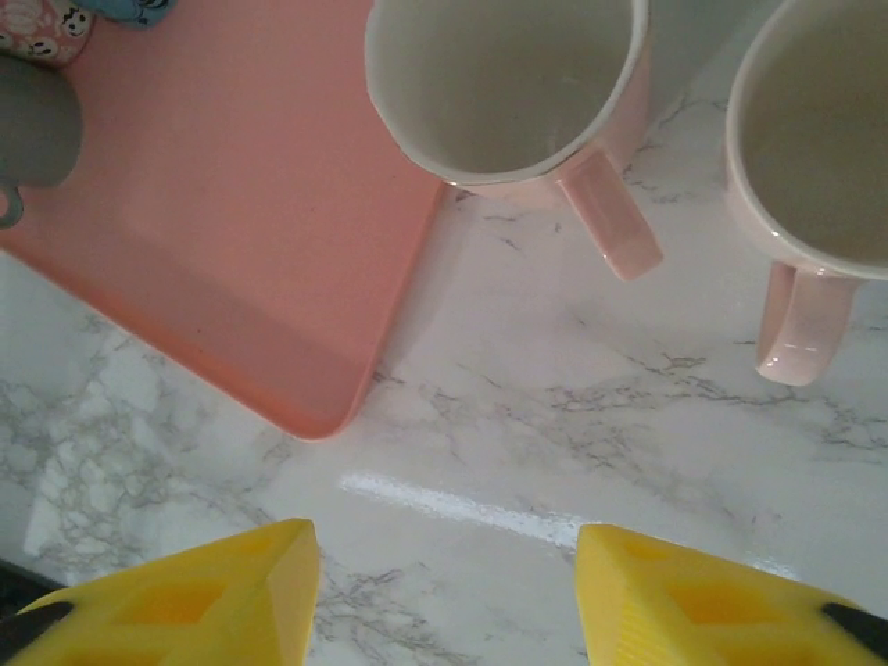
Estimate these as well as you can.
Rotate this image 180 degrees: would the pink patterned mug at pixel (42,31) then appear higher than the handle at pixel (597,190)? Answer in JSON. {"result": "no"}
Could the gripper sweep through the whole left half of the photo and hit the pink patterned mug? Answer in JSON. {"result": "yes"}
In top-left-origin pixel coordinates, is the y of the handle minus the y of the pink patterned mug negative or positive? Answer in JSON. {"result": "positive"}
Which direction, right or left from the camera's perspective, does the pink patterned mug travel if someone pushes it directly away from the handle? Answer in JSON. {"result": "left"}
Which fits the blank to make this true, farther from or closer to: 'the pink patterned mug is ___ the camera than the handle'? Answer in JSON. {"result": "farther from"}
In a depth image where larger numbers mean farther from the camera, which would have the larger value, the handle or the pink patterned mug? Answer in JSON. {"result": "the pink patterned mug"}
